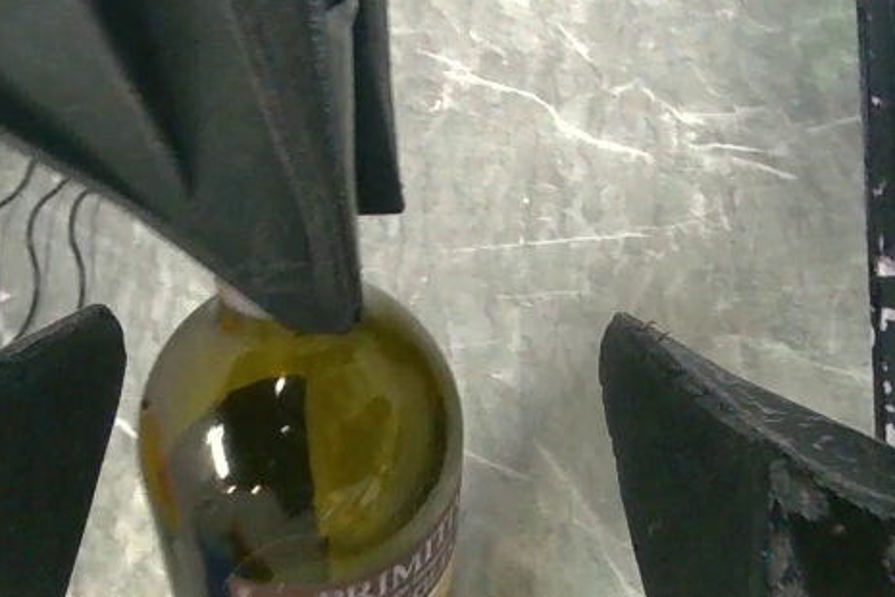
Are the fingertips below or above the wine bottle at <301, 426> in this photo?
Above.
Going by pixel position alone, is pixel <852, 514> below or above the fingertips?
Below.
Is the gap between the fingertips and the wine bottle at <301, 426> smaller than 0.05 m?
Yes.
